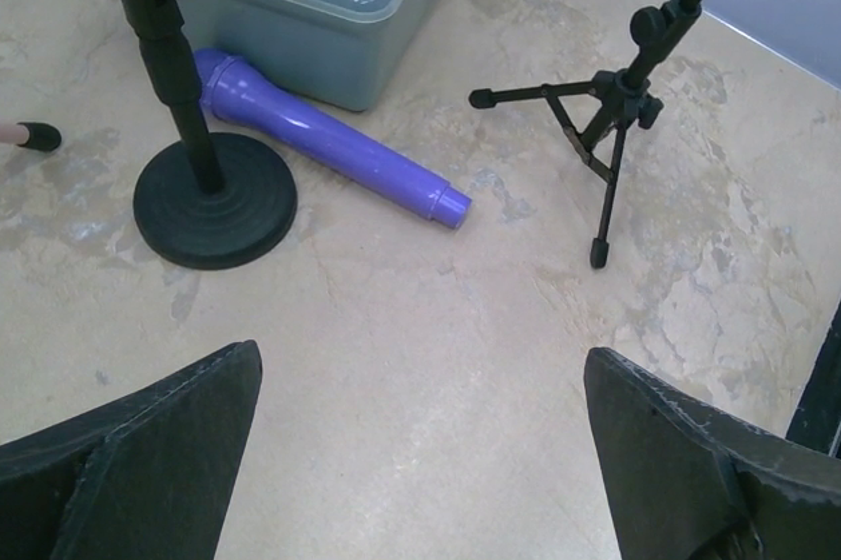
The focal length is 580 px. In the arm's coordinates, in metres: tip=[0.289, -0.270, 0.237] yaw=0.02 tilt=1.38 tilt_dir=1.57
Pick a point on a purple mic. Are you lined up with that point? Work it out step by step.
Purple mic: at (330, 138)
Going straight down, the gripper lands at: (388, 498)
Offset right in the image ≈ -0.056 m
Offset up in the image ≈ 0.235 m
Image right, in the arm's axes = (cos(yaw), sin(yaw)) = (cos(0.02), sin(0.02)) = (1.000, 0.020)
Image up, in the arm's axes = (-sin(yaw), cos(yaw)) = (-0.020, 1.000)
Move = offset right * image right + offset up * image up = -0.056 * (1.000, 0.020) + 0.235 * (-0.020, 1.000) = (-0.061, 0.234) m
Goal = tip + move = (0.289, -0.270) + (-0.061, 0.234) = (0.228, -0.036) m
Length of the move = sqrt((-0.061)^2 + 0.234^2) = 0.242 m
Lined up (within 0.02 m)? 0.242 >= 0.02, so no
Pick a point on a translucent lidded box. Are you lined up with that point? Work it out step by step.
Translucent lidded box: at (317, 6)
Going straight down, the gripper lands at: (388, 498)
Offset right in the image ≈ -0.066 m
Offset up in the image ≈ 0.273 m
Image right, in the arm's axes = (cos(yaw), sin(yaw)) = (cos(0.02), sin(0.02)) = (1.000, 0.020)
Image up, in the arm's axes = (-sin(yaw), cos(yaw)) = (-0.020, 1.000)
Move = offset right * image right + offset up * image up = -0.066 * (1.000, 0.020) + 0.273 * (-0.020, 1.000) = (-0.071, 0.272) m
Goal = tip + move = (0.289, -0.270) + (-0.071, 0.272) = (0.218, 0.002) m
Length of the move = sqrt((-0.071)^2 + 0.272^2) = 0.281 m
Lined up (within 0.02 m)? 0.281 >= 0.02, so no
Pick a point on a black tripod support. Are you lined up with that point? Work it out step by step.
Black tripod support: at (605, 106)
Going straight down, the gripper lands at: (388, 498)
Offset right in the image ≈ 0.137 m
Offset up in the image ≈ 0.254 m
Image right, in the arm's axes = (cos(yaw), sin(yaw)) = (cos(0.02), sin(0.02)) = (1.000, 0.020)
Image up, in the arm's axes = (-sin(yaw), cos(yaw)) = (-0.020, 1.000)
Move = offset right * image right + offset up * image up = 0.137 * (1.000, 0.020) + 0.254 * (-0.020, 1.000) = (0.132, 0.257) m
Goal = tip + move = (0.289, -0.270) + (0.132, 0.257) = (0.421, -0.013) m
Length of the move = sqrt(0.132^2 + 0.257^2) = 0.289 m
Lined up (within 0.02 m)? 0.289 >= 0.02, so no
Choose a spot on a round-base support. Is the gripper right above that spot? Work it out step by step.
Round-base support: at (213, 193)
Going straight down, the gripper lands at: (388, 498)
Offset right in the image ≈ -0.131 m
Offset up in the image ≈ 0.187 m
Image right, in the arm's axes = (cos(yaw), sin(yaw)) = (cos(0.02), sin(0.02)) = (1.000, 0.020)
Image up, in the arm's axes = (-sin(yaw), cos(yaw)) = (-0.020, 1.000)
Move = offset right * image right + offset up * image up = -0.131 * (1.000, 0.020) + 0.187 * (-0.020, 1.000) = (-0.135, 0.184) m
Goal = tip + move = (0.289, -0.270) + (-0.135, 0.184) = (0.154, -0.086) m
Length of the move = sqrt((-0.135)^2 + 0.184^2) = 0.228 m
Lined up (within 0.02 m)? 0.228 >= 0.02, so no
